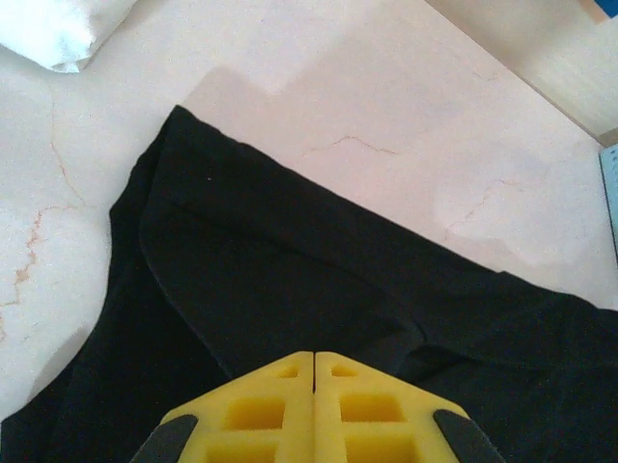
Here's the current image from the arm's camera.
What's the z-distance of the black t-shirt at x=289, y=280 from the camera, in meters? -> ~0.295 m
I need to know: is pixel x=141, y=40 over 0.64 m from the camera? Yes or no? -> No
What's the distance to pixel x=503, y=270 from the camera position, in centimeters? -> ~46.0 cm
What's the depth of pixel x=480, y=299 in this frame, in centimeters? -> ~41.4 cm
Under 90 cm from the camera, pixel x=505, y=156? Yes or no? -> Yes
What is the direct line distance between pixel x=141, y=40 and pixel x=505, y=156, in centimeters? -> ~47.6 cm
